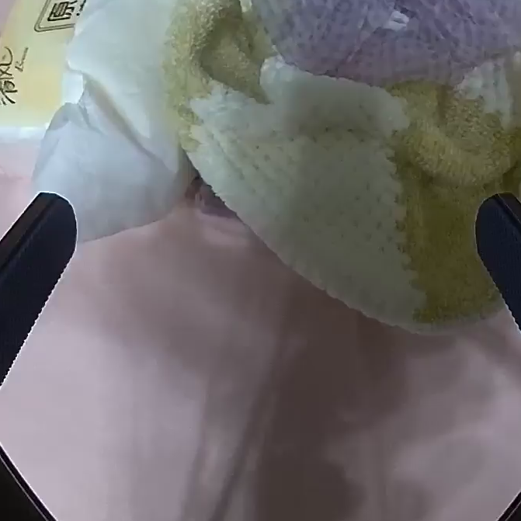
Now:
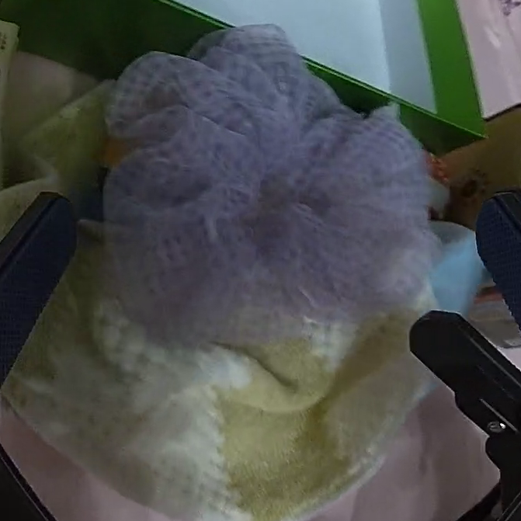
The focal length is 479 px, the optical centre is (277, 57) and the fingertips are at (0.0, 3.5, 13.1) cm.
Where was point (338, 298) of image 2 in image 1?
[482, 25]
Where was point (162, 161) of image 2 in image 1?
out of view
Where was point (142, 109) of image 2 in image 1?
out of view
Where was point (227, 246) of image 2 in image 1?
out of view
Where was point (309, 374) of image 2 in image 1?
[487, 135]
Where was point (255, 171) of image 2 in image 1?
out of view
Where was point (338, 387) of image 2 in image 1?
[520, 147]
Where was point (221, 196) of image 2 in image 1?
out of view
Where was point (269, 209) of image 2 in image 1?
out of view
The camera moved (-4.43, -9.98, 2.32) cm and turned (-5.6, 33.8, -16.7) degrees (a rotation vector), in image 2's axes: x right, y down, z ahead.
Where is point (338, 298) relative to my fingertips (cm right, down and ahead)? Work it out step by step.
Same point in image 1: (482, 25)
Lens distortion: too large to triangulate
Estimated depth ≈ 14.0 cm
Right of the camera ≈ 2.0 cm
Down from the camera ≈ 7.8 cm
Offset = (right, down, depth) - fingertips = (2.0, 7.8, 14.0) - (0.0, 3.5, 13.1) = (2.0, 4.3, 0.9) cm
Between the fingers? no
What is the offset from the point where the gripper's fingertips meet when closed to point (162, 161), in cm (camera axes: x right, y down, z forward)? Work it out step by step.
Same point in image 1: out of view, so can't triangulate
Estimated depth ≈ 12.5 cm
Right of the camera = (x - centre x) * depth / focal length = (162 - 277) * 12.5 / 479 = -3.0 cm
Down from the camera = (y - centre y) * depth / focal length = (161 - 57) * 12.5 / 479 = 2.7 cm
Offset = (right, down, depth) - fingertips = (-3.0, 2.7, 12.5) - (0.0, 3.5, 13.1) = (-3.0, -0.8, -0.6) cm
Between the fingers? maybe
